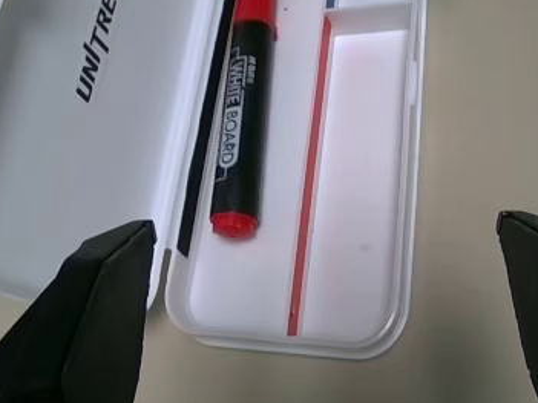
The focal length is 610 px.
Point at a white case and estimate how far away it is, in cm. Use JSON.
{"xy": [34, 170], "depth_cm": 19.2}
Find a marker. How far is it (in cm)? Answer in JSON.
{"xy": [236, 206], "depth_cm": 22.3}
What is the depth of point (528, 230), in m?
0.11
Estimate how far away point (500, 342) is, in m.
0.19
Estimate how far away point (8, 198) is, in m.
0.18
